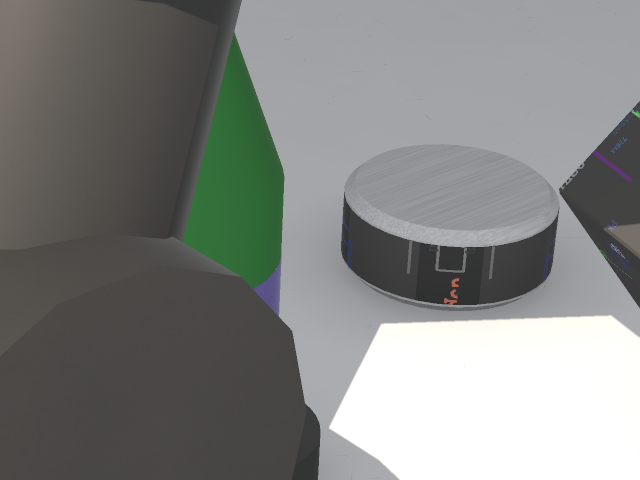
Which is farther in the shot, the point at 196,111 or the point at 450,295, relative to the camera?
the point at 450,295

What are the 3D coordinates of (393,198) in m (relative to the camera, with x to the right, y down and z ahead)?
(0.028, -0.016, 0.688)

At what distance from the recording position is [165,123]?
0.928 feet

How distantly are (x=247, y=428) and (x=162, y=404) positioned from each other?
0.88 inches

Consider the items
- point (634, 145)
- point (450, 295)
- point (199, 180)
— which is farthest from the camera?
point (450, 295)

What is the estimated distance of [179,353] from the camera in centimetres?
28.4

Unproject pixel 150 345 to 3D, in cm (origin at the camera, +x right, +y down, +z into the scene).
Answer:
(-2.7, 1.7, 27.9)

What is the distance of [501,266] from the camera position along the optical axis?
67.4 centimetres

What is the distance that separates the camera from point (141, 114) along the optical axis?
277mm

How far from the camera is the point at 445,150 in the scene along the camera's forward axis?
73.0cm

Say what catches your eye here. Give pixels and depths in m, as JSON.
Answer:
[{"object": "can", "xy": [449, 227], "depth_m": 0.669}]

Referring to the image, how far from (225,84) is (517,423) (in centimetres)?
22.4

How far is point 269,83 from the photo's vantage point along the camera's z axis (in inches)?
34.38

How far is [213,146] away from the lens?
0.44 meters

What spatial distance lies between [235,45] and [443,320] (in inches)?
10.03

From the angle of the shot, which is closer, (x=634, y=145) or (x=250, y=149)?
(x=250, y=149)

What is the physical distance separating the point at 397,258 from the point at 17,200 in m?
0.41

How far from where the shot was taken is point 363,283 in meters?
0.70
